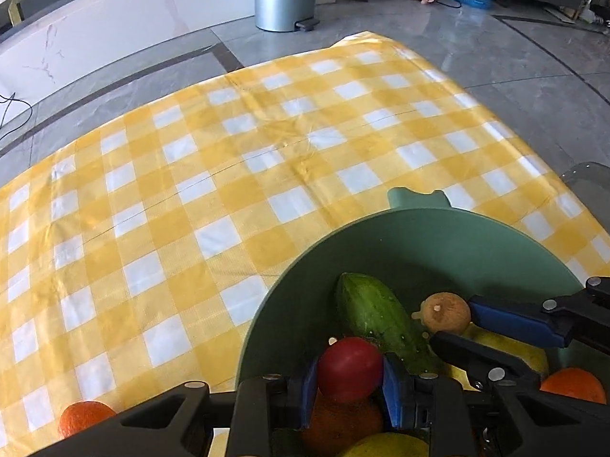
[request] What distance separates the yellow checked tablecloth at pixel <208, 173> from the loose orange at pixel <84, 417>? (in centimeters)
[reply] 21.4 cm
[request] Check whether the small brown round fruit at pixel <445, 313> measures more than 6.5 cm from side to side.
[reply] nope
[request] When you look at this photo, can you tell me which of the two, the round green plastic bowl at pixel <428, 245> or the small round red fruit at pixel <350, 375>, is positioned farther away from the camera that took it?
[reply] the round green plastic bowl
[request] I need to know which is nearer the camera, the green cucumber at pixel <375, 321> or the yellow pear-like fruit at pixel <385, 447>.
[reply] the yellow pear-like fruit
